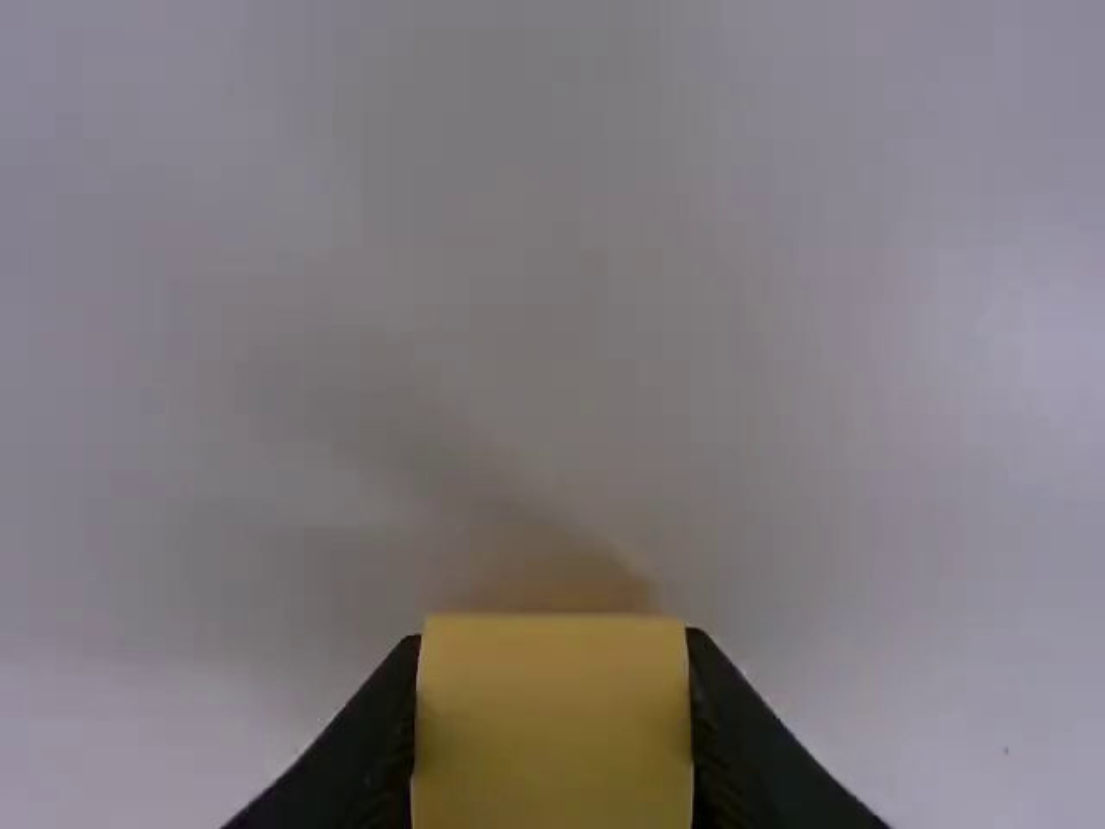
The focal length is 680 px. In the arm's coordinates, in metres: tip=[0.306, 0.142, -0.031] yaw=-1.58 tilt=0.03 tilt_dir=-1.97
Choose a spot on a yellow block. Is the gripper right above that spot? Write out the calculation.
Yellow block: at (555, 717)
Spot straight below the gripper: (559, 670)
Error right in the picture ≈ -0.001 m
Error up in the picture ≈ 0.008 m, ignoring height (the point only appears below the landing spot because of the viewpoint)
Picture right, in the arm's axes = (cos(yaw), sin(yaw)) = (cos(-1.58), sin(-1.58)) = (-0.009, -1.000)
Picture up, in the arm's axes = (-sin(yaw), cos(yaw)) = (1.000, -0.009)
Move = error right * picture right + error up * picture up = -0.001 * (-0.009, -1.000) + 0.008 * (1.000, -0.009) = (0.008, 0.001) m
Target = tip + move = (0.306, 0.142) + (0.008, 0.001) = (0.314, 0.143) m
Distance to move = sqrt(0.008^2 + 0.001^2) = 0.008 m
Lined up (within 0.02 m)? 0.008 < 0.02, so yes
